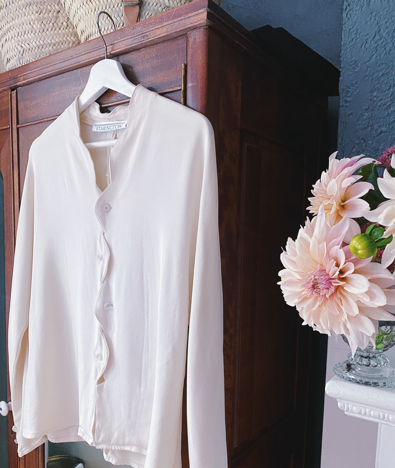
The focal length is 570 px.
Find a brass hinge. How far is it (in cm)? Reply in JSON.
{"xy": [183, 85], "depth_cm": 101.5}
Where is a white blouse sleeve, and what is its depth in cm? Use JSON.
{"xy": [22, 297], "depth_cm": 122.9}
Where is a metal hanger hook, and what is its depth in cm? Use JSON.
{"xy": [100, 31], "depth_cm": 113.6}
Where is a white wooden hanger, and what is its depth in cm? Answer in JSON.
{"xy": [104, 82], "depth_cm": 109.8}
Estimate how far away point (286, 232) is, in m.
1.315
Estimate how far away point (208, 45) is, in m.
0.983
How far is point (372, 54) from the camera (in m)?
1.052
